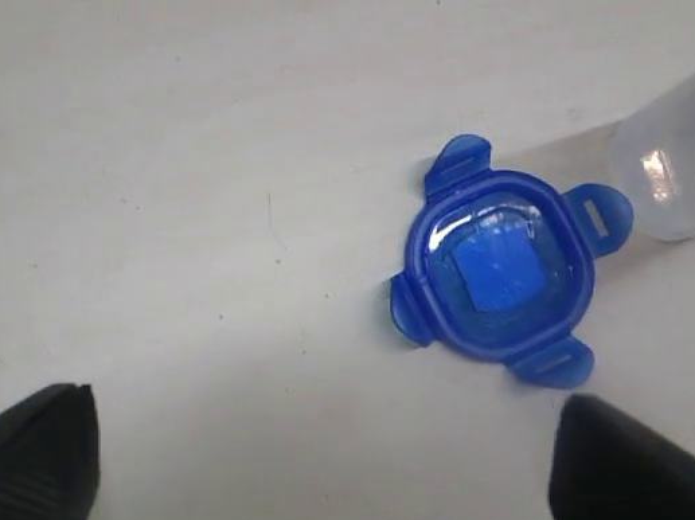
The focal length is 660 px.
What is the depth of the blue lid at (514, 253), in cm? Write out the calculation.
True span ≈ 8.7 cm
Opposite edges: (480, 359), (539, 179)
Span in the image = √((539 − 480)² + (359 − 179)²) = 189 px
Depth = focal length × true span ÷ span in the image = 660 × 8.7 ÷ 189 = 30.4 cm
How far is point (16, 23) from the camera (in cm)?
28.9
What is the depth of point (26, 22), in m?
0.289
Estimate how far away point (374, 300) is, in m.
0.297
